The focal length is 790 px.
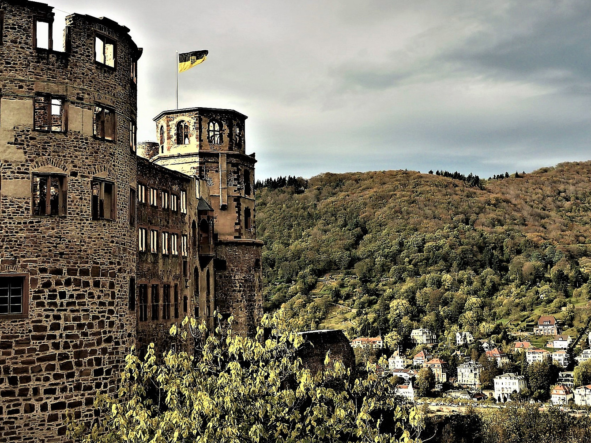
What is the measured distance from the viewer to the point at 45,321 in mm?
18447

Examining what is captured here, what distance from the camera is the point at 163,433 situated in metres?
14.9

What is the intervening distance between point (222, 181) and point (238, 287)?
5.04m

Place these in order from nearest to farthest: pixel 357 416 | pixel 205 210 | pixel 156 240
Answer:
pixel 357 416
pixel 156 240
pixel 205 210

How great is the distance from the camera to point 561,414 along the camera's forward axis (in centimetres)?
7322

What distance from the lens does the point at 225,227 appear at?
37.4m

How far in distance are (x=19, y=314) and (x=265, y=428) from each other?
6790 mm

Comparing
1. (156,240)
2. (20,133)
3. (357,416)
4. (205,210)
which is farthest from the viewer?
(205,210)

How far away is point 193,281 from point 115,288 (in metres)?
14.3

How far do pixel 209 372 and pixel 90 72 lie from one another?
7.94 m

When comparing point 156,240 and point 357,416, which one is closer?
point 357,416

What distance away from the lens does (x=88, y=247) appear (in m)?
19.2

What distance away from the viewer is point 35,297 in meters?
18.3

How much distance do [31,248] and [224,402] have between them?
6.63 m

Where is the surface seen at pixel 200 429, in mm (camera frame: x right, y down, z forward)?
(-1773, 3877, 14769)

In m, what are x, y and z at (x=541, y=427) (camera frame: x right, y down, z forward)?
(22.22, 18.58, 70.39)

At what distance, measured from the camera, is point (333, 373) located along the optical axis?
16.1 metres

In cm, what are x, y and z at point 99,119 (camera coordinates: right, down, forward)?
(-487, -255, 1986)

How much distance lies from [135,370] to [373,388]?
567cm

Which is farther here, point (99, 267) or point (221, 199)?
point (221, 199)

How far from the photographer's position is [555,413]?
242 feet

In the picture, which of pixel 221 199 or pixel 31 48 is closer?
pixel 31 48

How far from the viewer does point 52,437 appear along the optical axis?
18.3 meters
